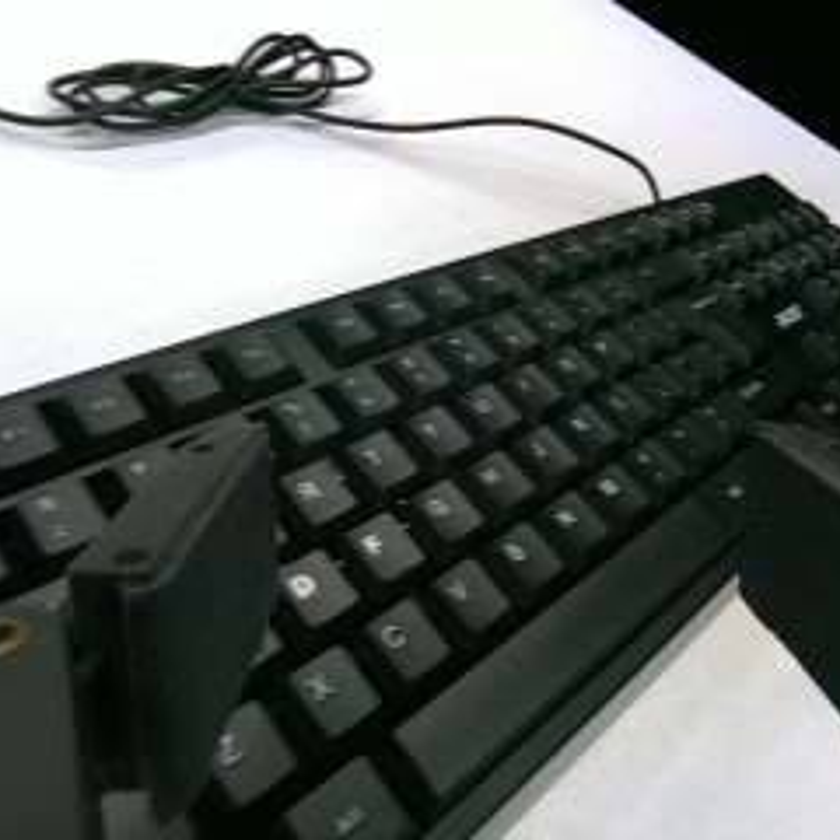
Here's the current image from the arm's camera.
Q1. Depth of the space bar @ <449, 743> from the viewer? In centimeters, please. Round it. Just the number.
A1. 14

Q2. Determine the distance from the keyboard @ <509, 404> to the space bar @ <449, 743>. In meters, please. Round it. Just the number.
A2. 0.09

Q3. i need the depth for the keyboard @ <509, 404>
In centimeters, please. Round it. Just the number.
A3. 21

